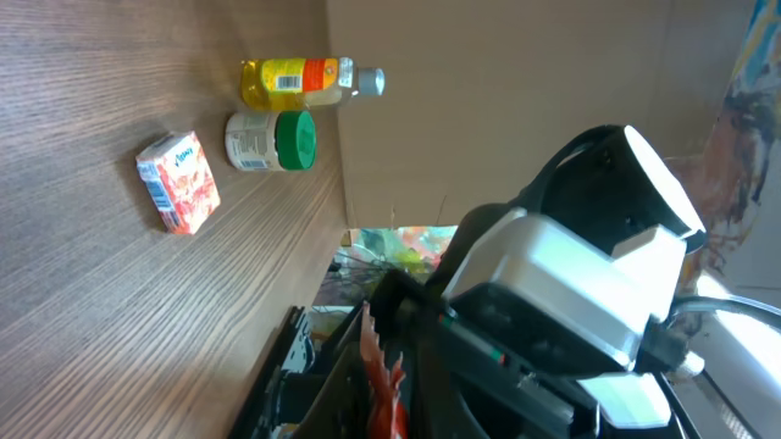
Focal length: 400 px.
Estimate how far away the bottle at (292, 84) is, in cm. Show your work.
Physical size ≈ 16.6 cm
Edge pixels: (240, 85), (383, 83)
Apparent size = √((383 − 240)² + (85 − 83)²) = 143 px
Distance = focal length × physical size ÷ apparent size = 400 × 16.6 ÷ 143 = 46.4 cm
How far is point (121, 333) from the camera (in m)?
0.289
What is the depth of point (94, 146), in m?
0.264
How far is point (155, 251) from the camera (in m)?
0.323
